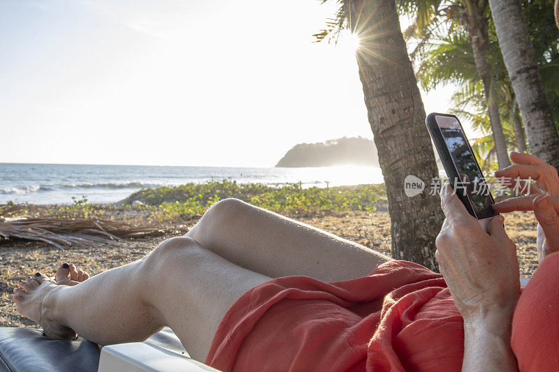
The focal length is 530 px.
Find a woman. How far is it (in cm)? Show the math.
Position in the image: (328, 294)
Opposite edges: (17, 303), (558, 278)
Apparent size = √((558 - 17)² + (303 - 278)²) = 542 px
Physical size ≈ 115.0 cm
Distance = focal length × physical size / apparent size = 530 × 115.0 / 542 = 112.5 cm
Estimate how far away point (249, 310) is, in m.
1.102
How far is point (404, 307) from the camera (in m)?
1.070
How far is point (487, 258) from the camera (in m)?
0.912
